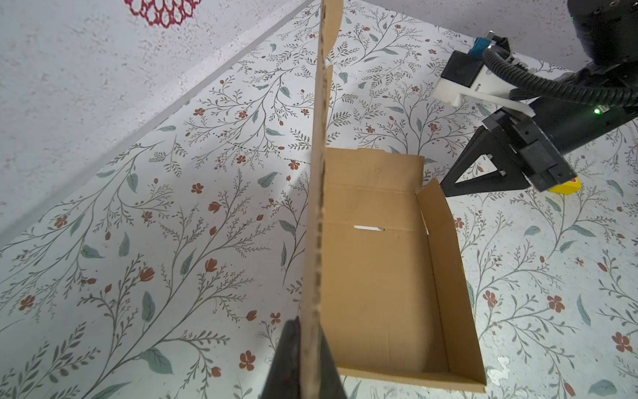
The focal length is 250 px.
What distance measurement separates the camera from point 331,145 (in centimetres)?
38.1

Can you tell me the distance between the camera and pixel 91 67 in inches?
12.13

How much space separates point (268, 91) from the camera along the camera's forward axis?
428mm

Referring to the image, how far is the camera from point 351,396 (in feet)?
0.80

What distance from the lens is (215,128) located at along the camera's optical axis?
0.38 metres

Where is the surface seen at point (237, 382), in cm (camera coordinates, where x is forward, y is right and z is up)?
(24.2, -8.0, -16.6)

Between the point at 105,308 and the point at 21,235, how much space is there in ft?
0.52

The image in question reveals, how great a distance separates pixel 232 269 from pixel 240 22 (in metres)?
0.47

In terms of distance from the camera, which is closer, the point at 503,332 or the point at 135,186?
the point at 503,332

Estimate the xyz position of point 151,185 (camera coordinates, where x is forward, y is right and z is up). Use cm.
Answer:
(33.2, -23.5, 1.9)

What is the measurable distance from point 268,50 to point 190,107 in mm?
197

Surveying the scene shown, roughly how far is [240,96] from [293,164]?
6.51 inches

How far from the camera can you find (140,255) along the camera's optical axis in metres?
0.29

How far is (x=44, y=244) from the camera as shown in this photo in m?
0.29

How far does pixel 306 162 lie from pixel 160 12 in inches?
12.12

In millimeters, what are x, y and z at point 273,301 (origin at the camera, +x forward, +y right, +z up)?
(276, -52, -105)

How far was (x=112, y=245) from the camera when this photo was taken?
11.48 inches

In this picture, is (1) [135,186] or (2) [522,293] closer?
(2) [522,293]

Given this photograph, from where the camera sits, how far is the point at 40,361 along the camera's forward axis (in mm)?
236

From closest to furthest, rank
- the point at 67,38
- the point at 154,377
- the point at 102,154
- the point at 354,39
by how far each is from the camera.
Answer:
the point at 154,377, the point at 67,38, the point at 102,154, the point at 354,39

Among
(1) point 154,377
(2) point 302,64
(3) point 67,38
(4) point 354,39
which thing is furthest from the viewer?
(4) point 354,39

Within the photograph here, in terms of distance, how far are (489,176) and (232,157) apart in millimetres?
331

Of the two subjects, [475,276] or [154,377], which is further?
[475,276]
